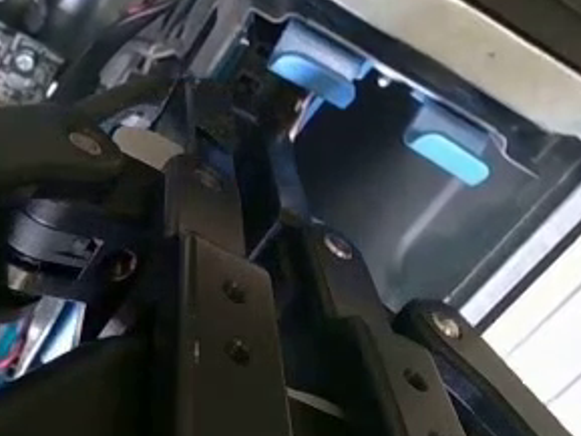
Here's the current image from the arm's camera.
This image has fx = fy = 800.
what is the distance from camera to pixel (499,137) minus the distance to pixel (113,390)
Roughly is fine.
~78 mm
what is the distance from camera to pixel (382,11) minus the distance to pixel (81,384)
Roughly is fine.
~50 mm
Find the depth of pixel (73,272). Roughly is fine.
~106 mm
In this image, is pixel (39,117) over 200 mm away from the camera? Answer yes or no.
no
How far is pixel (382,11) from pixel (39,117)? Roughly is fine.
~57 mm
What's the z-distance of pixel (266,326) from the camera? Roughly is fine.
~90 mm
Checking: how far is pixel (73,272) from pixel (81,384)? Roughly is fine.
~31 mm
